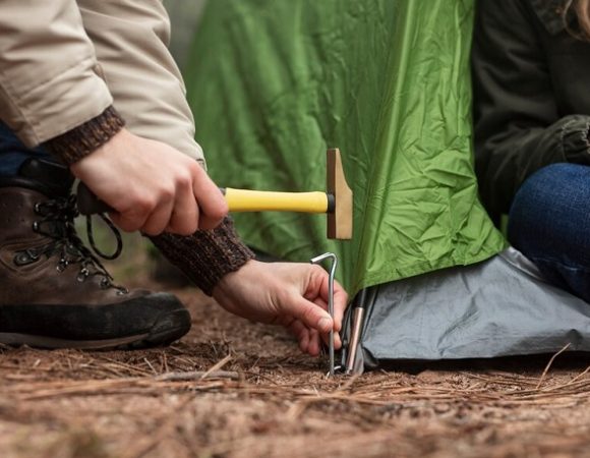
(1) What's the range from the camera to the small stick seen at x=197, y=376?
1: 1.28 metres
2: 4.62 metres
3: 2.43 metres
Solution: 1: 1.28 metres
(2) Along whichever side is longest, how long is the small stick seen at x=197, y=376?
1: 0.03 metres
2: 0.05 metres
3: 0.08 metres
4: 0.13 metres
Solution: 3: 0.08 metres
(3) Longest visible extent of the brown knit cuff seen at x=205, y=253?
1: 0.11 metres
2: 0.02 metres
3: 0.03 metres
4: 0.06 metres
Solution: 1: 0.11 metres
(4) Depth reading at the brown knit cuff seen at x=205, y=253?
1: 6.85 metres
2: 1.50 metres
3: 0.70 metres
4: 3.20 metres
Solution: 2: 1.50 metres
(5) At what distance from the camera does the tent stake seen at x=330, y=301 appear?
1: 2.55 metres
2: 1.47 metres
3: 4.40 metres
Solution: 2: 1.47 metres
